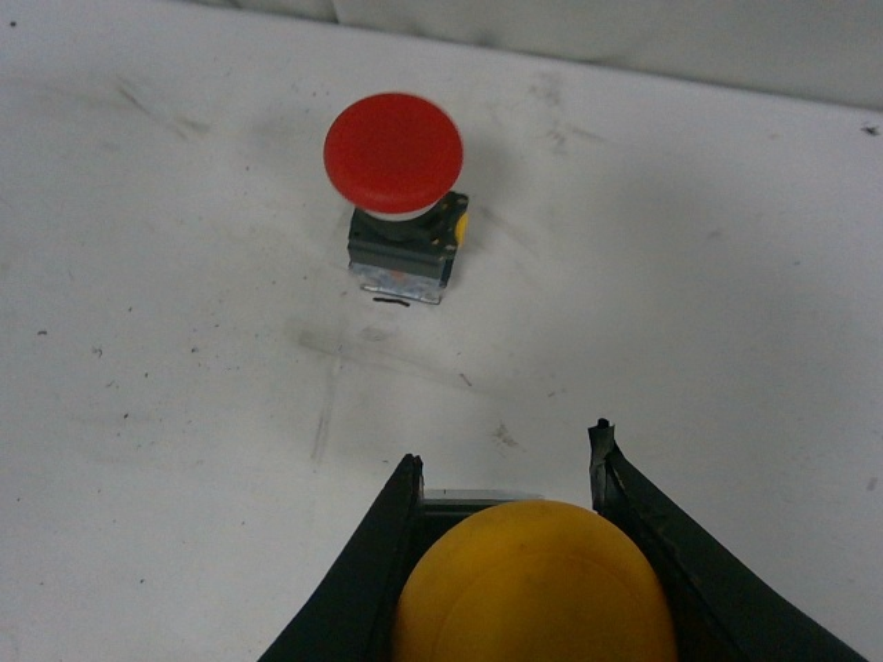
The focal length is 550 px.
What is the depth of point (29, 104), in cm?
24.6
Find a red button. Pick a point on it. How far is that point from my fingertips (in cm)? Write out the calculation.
Where the fingertips would meet: at (485, 461), depth ≈ 10.0 cm
Red button: at (393, 148), depth ≈ 15.0 cm
Ahead = object depth - fingertip depth = 15.0 - 10.0 = 5.0 cm
Right of the fingertips ≈ -2.1 cm
Down from the fingertips ≈ -7.4 cm
Total distance = √(ahead² + right² + down²) = √(5.0² + (-2.1)² + (-7.4)²) = 9.2 cm
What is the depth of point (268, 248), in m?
0.222
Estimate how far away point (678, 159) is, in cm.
23.6
